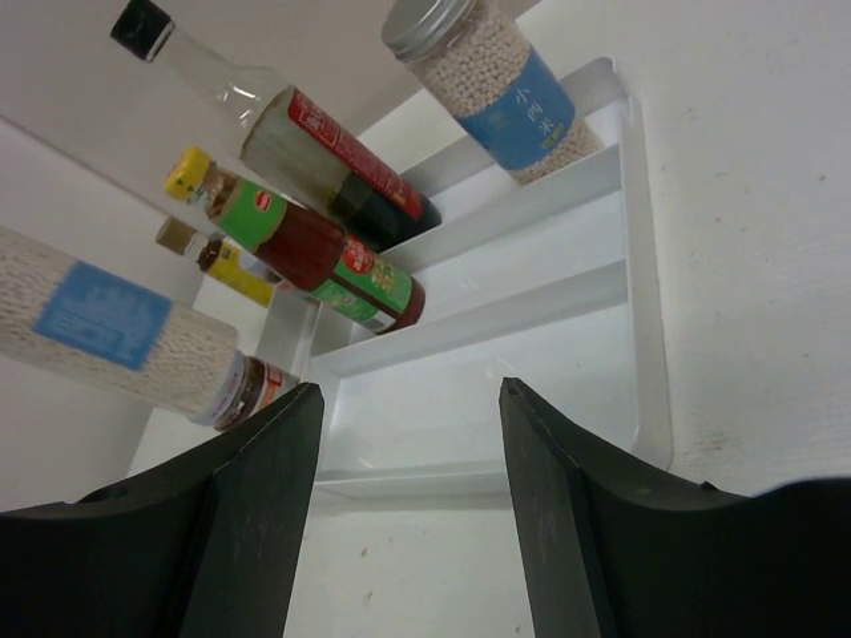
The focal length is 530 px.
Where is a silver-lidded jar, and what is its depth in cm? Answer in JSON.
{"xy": [466, 49], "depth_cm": 26.5}
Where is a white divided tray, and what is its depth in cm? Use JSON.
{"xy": [536, 273], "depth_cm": 33.7}
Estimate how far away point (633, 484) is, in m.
0.07
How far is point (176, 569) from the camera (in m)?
0.06
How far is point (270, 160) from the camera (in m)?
0.36
